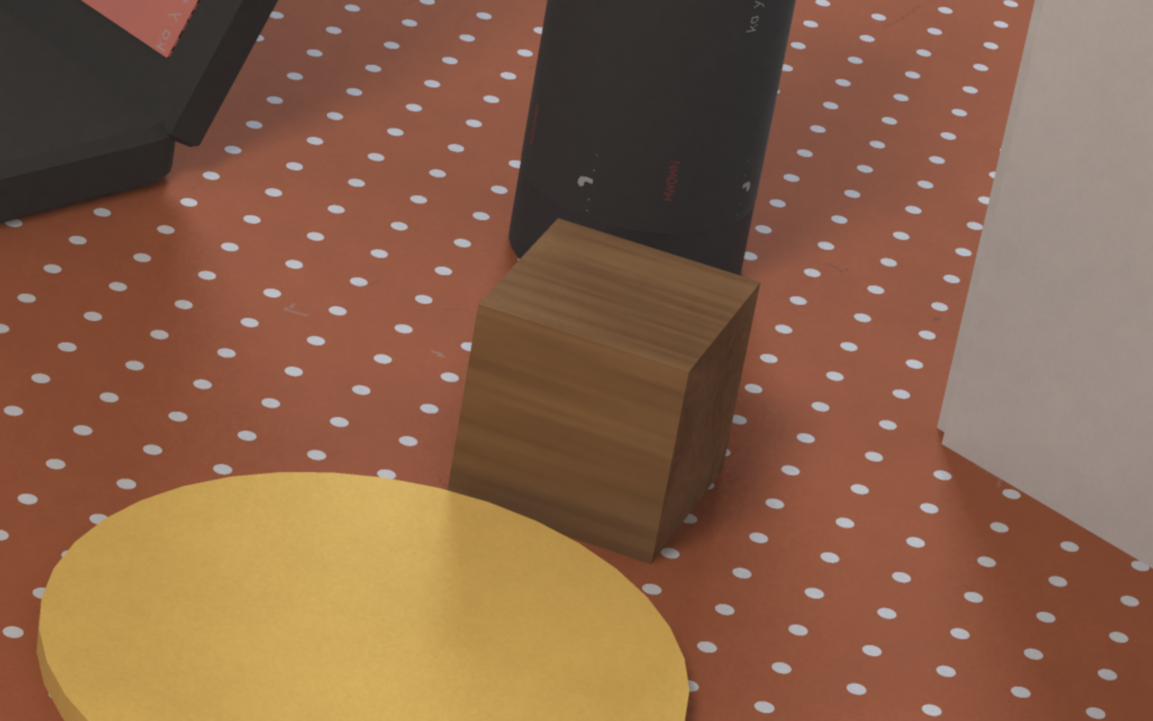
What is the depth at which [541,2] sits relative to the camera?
844 mm

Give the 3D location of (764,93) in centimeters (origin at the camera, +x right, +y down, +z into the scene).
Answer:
(3.2, -4.6, 72.8)

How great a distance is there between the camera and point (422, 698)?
0.61m

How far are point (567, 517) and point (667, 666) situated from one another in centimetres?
4.3

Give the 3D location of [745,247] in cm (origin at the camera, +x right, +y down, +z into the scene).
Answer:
(3.0, -2.0, 75.0)

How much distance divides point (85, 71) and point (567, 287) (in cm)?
13.2

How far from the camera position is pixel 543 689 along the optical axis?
62.1 cm

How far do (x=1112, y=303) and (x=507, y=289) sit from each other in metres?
0.10

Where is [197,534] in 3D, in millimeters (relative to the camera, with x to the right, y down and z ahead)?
(-57, 26, 643)

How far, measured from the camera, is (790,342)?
2.413 feet

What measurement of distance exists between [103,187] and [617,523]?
0.423 ft

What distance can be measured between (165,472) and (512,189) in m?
0.13

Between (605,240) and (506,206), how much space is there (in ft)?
0.28

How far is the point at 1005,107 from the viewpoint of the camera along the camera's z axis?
0.83 meters

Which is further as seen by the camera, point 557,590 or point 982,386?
point 982,386

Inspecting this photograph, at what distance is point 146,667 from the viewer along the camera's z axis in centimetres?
61.0

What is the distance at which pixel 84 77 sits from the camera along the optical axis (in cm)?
75.5

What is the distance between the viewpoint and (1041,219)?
2.246 ft

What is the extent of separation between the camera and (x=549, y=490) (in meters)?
0.67

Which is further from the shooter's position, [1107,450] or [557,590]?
[1107,450]
